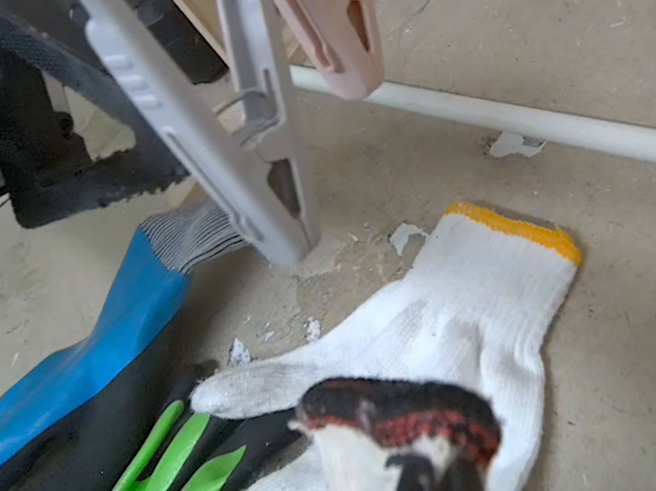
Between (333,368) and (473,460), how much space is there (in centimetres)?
21.2

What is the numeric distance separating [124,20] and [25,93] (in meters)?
0.066

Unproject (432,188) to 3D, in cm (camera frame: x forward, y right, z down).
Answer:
(33.7, 5.8, -2.9)

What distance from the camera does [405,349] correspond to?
286mm

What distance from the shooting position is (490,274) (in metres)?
0.277

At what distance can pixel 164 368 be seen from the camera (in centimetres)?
34.8

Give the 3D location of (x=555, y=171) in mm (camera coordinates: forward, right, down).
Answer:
(297, 113, -34)

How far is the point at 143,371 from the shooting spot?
1.118 ft

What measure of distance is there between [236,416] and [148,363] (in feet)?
0.207

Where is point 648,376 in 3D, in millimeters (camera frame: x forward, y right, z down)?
(228, 120, 45)

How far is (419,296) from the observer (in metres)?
0.293

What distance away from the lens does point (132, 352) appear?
34.0 centimetres

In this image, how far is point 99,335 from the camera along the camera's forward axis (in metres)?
0.356

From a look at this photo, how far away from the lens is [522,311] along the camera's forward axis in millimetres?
262

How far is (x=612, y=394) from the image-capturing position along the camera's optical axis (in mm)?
234
